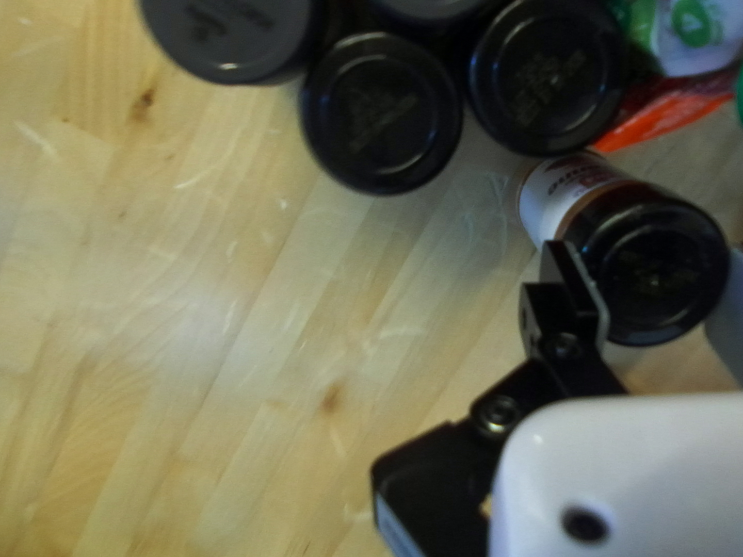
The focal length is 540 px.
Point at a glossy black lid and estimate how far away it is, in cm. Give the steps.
Position in the image: (381, 101)
Edges: (321, 61), (443, 168)
Size in pixels = sqrt((443 - 321)^2 + (168 - 61)^2) = 162 px
Real size ≈ 4.2 cm
Depth = focal length * real size / size in pixels = 540 * 4.2 / 162 = 14.0 cm
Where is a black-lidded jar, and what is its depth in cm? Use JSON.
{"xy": [649, 242], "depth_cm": 14.8}
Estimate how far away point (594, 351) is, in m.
0.121
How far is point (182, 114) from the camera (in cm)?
24.3
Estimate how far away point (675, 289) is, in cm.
15.3
